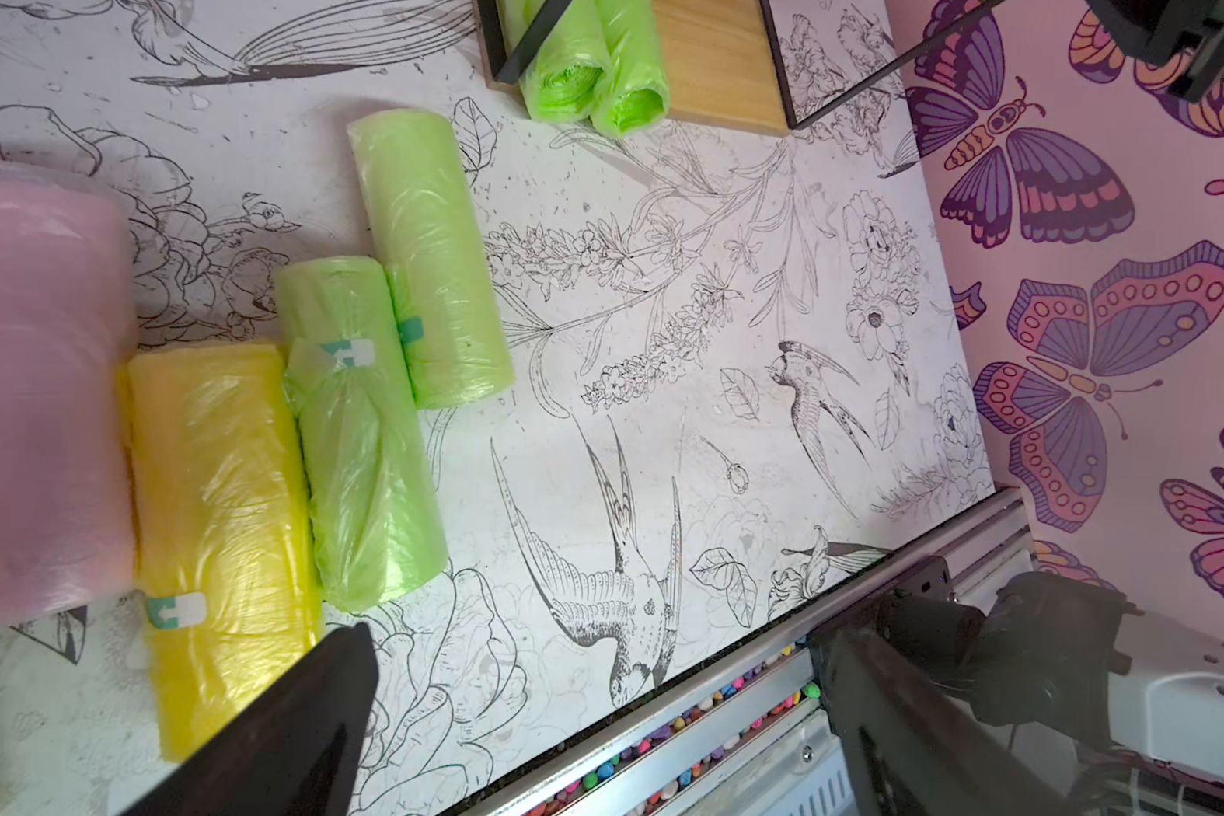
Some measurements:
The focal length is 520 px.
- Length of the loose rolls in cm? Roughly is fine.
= 13
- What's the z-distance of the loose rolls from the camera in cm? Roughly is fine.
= 21
